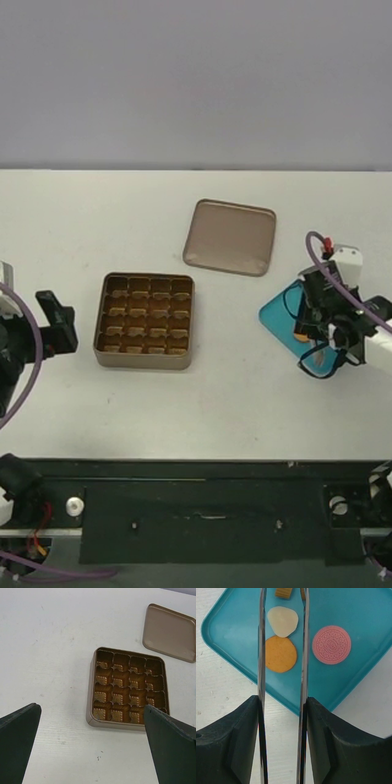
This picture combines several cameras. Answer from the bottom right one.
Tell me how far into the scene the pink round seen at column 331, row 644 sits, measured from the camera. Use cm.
Depth: 22.4 cm.
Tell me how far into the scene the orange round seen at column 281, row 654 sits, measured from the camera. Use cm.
Depth: 22.7 cm.
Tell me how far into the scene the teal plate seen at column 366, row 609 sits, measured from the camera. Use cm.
Depth: 22.4 cm.
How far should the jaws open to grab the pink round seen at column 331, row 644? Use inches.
1.7 in
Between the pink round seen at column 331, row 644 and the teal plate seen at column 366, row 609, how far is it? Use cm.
5.7 cm or so.
